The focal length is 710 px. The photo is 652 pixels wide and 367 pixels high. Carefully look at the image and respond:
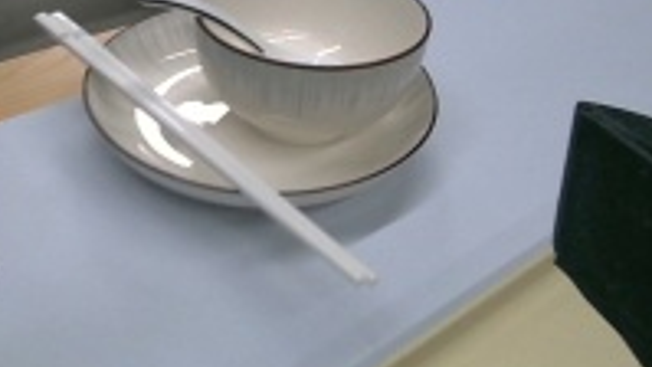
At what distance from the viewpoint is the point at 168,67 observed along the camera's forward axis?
15.53 inches

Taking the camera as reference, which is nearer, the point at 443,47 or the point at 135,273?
the point at 135,273

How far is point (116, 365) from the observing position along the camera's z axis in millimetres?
262

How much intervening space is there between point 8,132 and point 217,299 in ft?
0.517

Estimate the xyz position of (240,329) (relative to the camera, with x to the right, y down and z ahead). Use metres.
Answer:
(-0.034, 0.056, 0.282)

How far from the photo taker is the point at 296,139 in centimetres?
34.4

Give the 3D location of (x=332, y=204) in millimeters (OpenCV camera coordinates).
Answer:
(2, 10, 344)

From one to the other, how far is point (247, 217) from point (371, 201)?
0.201 feet

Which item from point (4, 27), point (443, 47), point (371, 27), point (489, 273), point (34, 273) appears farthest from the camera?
point (4, 27)

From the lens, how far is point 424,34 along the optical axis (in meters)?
0.339

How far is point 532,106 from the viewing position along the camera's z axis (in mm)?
431

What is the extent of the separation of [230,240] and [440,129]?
0.145 m

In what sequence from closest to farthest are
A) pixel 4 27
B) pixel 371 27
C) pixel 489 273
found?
pixel 489 273
pixel 371 27
pixel 4 27

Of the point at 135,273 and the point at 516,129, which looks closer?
the point at 135,273

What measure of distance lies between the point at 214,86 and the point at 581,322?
0.182 meters

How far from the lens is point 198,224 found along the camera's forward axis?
32.3 cm

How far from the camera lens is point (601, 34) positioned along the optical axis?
0.511 metres

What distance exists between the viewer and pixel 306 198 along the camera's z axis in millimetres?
309

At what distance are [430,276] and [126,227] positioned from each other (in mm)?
133

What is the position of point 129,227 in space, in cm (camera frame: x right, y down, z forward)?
(-8.9, 2.0, 31.5)

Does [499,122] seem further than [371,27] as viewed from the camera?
Yes

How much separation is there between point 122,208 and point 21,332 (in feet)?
0.256

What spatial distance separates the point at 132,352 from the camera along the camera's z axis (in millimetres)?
267
